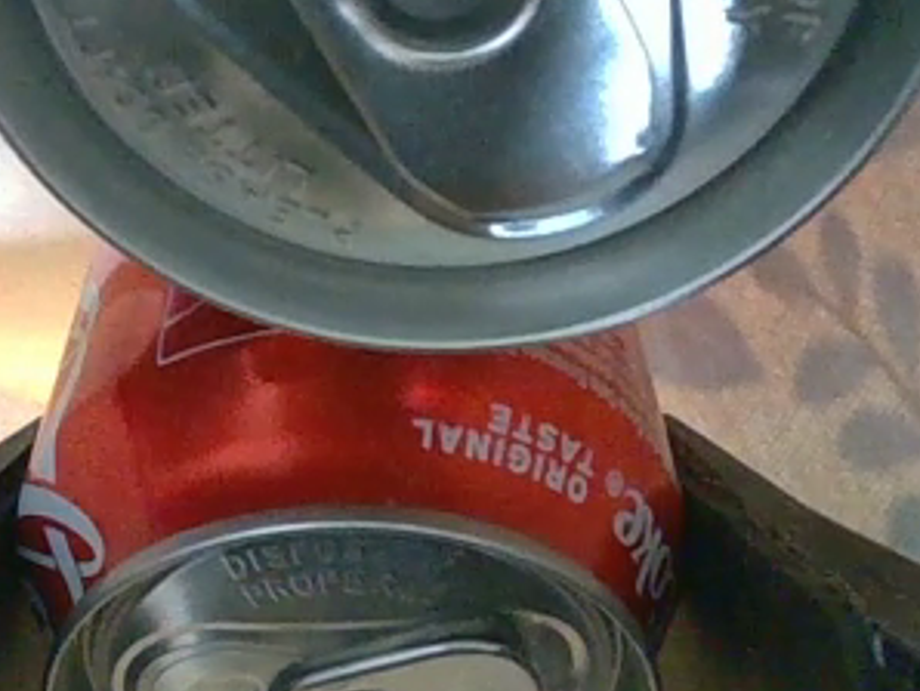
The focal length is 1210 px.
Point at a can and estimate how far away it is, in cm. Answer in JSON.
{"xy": [356, 587], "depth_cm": 9.4}
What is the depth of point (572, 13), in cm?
6.5
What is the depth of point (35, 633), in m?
0.116
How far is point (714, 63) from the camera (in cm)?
6.9
